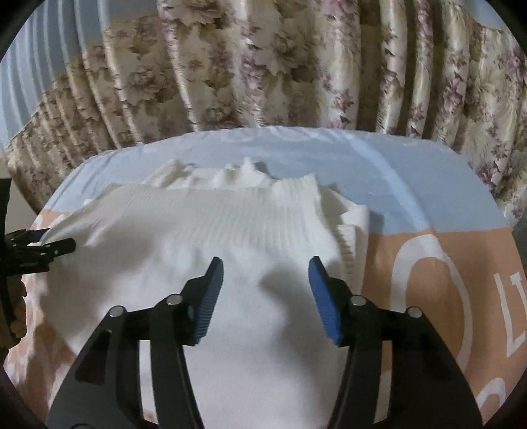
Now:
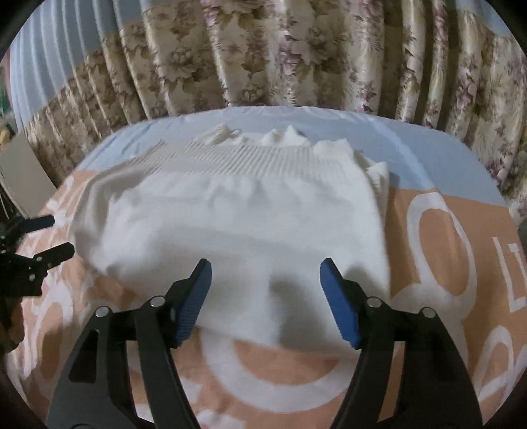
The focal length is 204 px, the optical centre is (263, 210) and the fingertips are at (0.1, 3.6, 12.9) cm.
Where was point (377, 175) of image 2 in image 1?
[352, 230]
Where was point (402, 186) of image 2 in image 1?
[388, 231]
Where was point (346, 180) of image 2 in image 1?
[308, 246]
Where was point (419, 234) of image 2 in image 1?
[405, 297]
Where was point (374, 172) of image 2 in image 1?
[349, 225]
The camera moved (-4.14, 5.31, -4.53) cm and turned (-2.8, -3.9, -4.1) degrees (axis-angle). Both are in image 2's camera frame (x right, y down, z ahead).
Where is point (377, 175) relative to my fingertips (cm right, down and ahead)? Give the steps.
Match in image 1: (352, 230)
Lens distortion: too large to triangulate
Depth ≈ 19.1 cm
Right of the camera ≈ 12.2 cm
Down from the camera ≈ -3.8 cm
From the fingertips = (right, down, depth) − fingertips = (12.2, -3.8, 19.1) − (0.1, 3.6, 12.9) = (12.1, -7.4, 6.2) cm
If I closed now, would that point be between the fingertips? no
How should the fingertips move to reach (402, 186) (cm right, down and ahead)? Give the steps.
Match in image 1: (388, 231)
Lens distortion: too large to triangulate
Depth ≈ 21.5 cm
Right of the camera ≈ 17.7 cm
Down from the camera ≈ -3.1 cm
From the fingertips = (right, down, depth) − fingertips = (17.7, -3.1, 21.5) − (0.1, 3.6, 12.9) = (17.6, -6.7, 8.6) cm
If I closed now, would that point be between the fingertips? no
